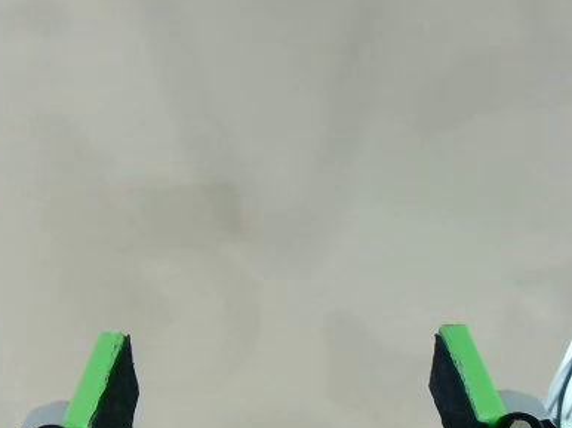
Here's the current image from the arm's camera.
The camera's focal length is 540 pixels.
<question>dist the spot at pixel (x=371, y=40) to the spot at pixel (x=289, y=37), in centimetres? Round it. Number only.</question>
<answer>4</answer>
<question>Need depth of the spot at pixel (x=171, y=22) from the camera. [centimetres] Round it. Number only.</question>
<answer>26</answer>
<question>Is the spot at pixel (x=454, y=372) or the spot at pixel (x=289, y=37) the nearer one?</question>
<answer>spot at pixel (x=454, y=372)</answer>
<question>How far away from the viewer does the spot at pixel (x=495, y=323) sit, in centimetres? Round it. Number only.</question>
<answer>30</answer>
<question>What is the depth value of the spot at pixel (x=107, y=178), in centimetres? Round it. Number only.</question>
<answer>26</answer>
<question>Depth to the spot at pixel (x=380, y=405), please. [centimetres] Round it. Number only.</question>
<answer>30</answer>
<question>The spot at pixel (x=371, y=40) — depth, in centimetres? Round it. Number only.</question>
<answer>28</answer>
